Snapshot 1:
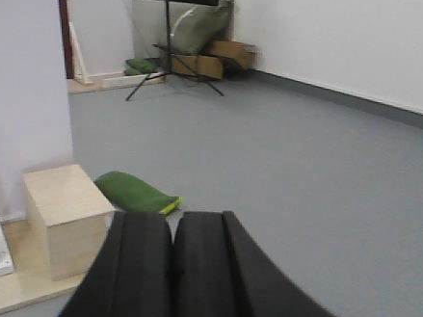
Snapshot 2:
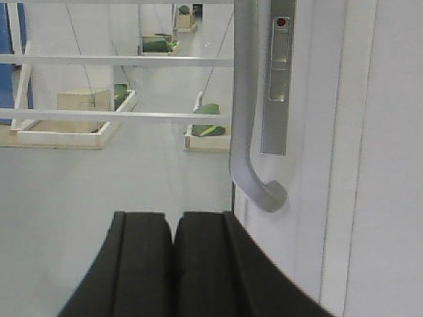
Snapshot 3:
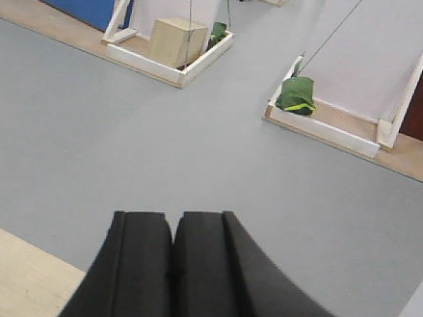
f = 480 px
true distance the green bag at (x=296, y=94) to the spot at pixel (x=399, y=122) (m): 0.6
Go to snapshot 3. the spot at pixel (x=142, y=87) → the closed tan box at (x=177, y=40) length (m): 0.4
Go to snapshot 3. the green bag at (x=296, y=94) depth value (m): 2.8
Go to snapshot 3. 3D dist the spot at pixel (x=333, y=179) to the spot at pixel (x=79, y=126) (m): 1.3
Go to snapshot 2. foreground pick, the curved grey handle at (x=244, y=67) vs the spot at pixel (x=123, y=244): spot at pixel (x=123, y=244)
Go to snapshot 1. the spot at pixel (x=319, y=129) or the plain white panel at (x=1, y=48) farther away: spot at pixel (x=319, y=129)
